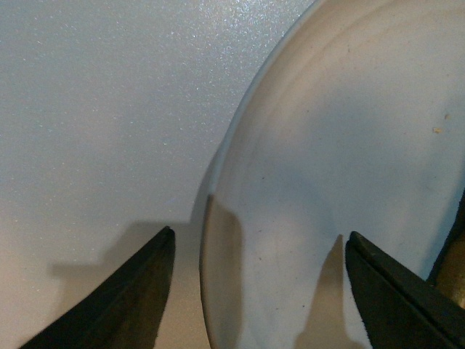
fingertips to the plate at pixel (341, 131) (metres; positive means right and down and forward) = [0.03, -0.03, 0.02]
